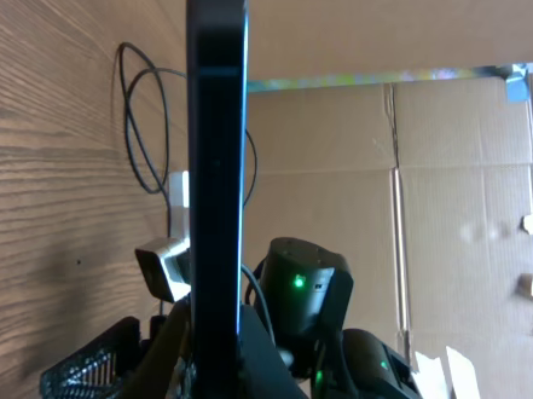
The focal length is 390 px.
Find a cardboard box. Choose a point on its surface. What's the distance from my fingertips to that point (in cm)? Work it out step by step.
Where the fingertips would meet: pixel (217, 321), depth ≈ 9.5 cm
Cardboard box: pixel (409, 167), depth ≈ 93.4 cm
Ahead = object depth − fingertip depth = 93.4 − 9.5 = 83.9 cm
Right of the fingertips ≈ 45.0 cm
Down from the fingertips ≈ -6.9 cm
Total distance = √(ahead² + right² + down²) = √(83.9² + 45.0² + (-6.9)²) = 95.5 cm
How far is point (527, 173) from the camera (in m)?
0.885
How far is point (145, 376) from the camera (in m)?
0.060
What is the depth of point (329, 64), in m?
0.884
